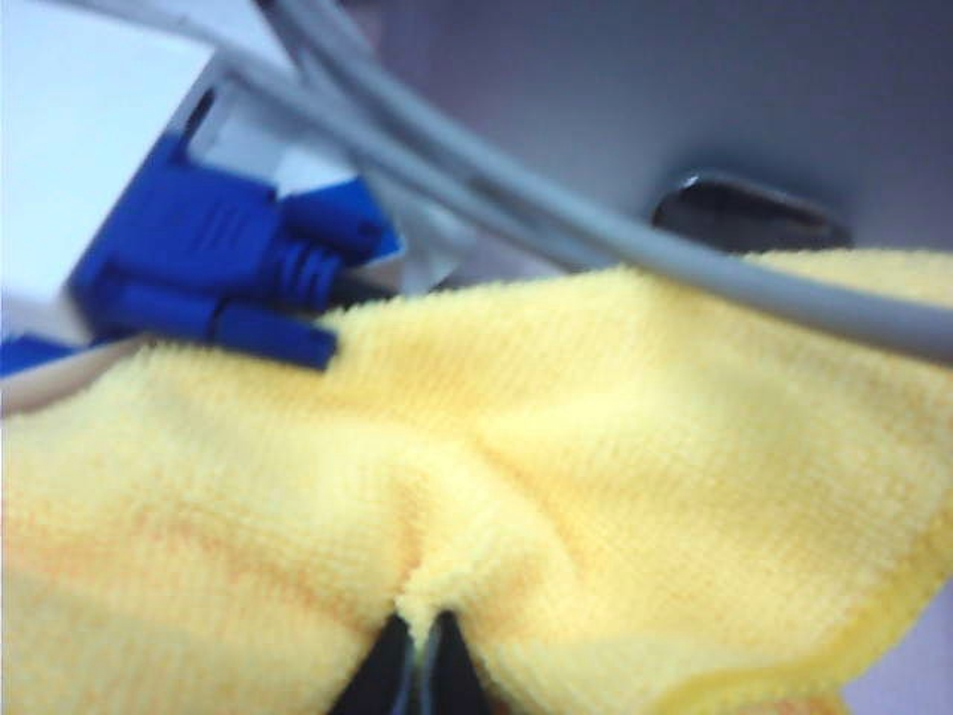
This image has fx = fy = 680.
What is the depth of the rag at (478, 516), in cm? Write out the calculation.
Physical size: about 5.3 cm
Endpoints: (478, 286), (478, 665)
Size in pixels = 665 - 286 = 379 px
Depth = focal length * physical size / size in pixels = 680 * 5.3 / 379 = 9.5 cm
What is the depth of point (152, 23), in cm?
12.5
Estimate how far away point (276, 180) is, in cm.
11.8
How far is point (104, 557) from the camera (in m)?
0.093
